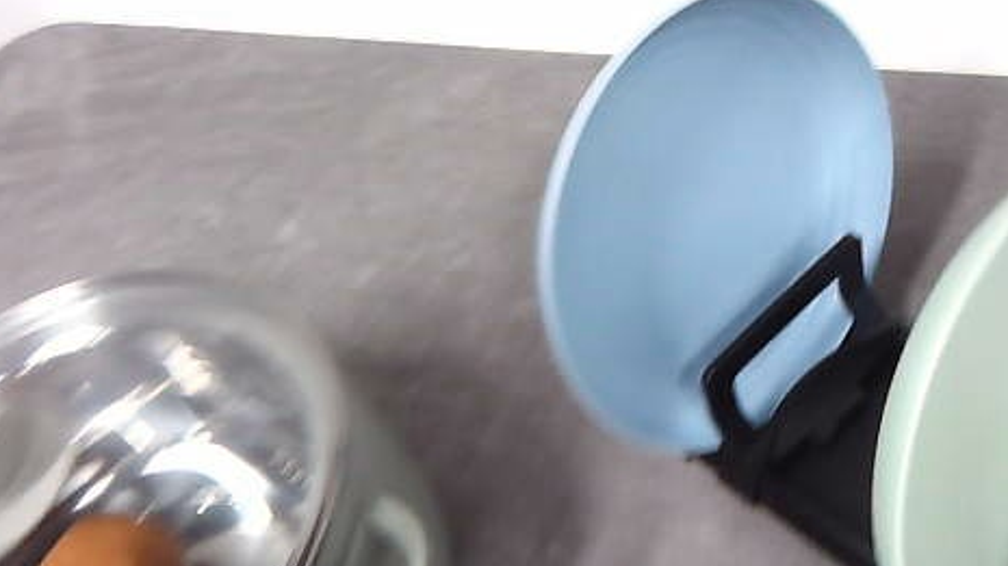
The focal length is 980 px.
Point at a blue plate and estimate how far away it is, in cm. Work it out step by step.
Location: (727, 148)
Edge pixels: (562, 368), (852, 37)
Apparent size = sqrt((852 - 562)^2 + (368 - 37)^2) = 440 px
True size ≈ 19.4 cm
Depth = focal length * true size / apparent size = 980 * 19.4 / 440 = 43.2 cm
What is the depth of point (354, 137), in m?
0.708
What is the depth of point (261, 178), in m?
0.699
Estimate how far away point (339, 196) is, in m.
0.672
